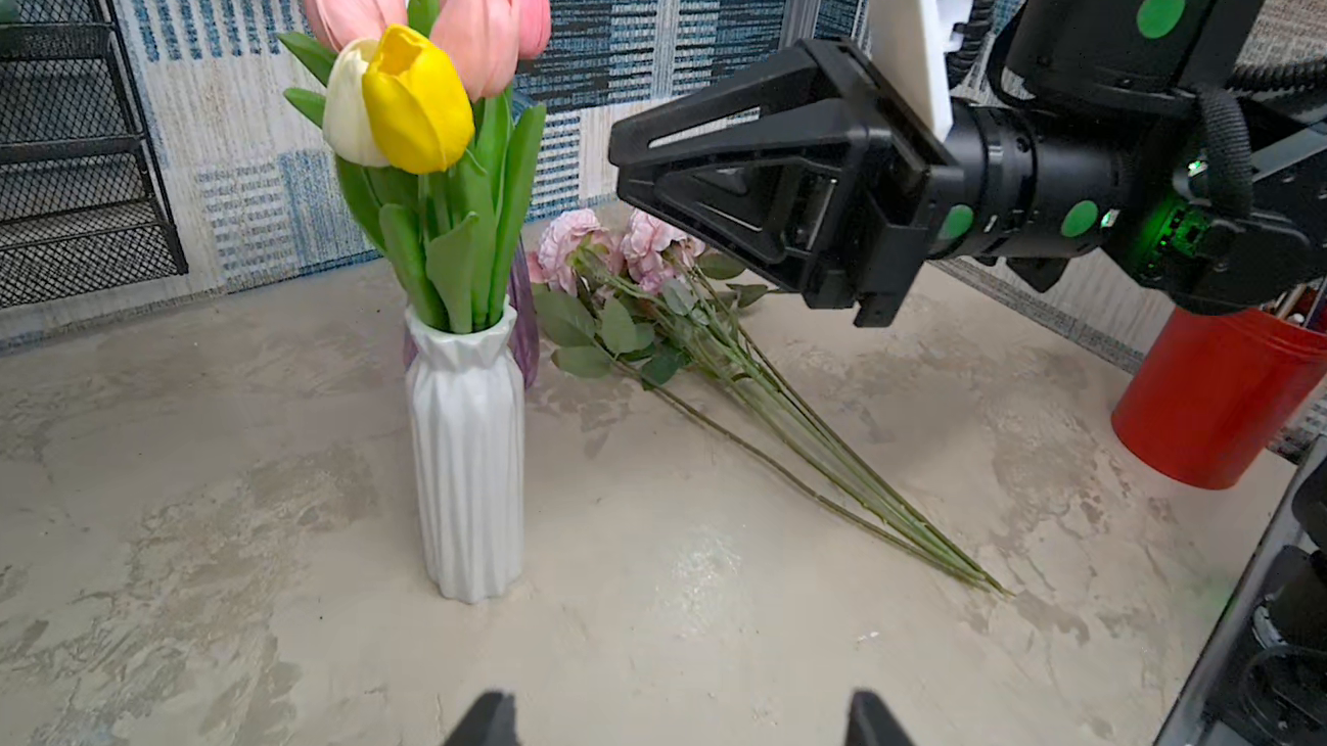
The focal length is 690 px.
Query: Is the width of the white vase over 10 cm? Return a boolean.
Result: false
Query: If the robot picked up the white vase, which horizontal direction would it need to carry it to reach the red cup?
Result: right
Query: Judging by depth from the camera, is the red cup closer or farther than the white vase?
Result: farther
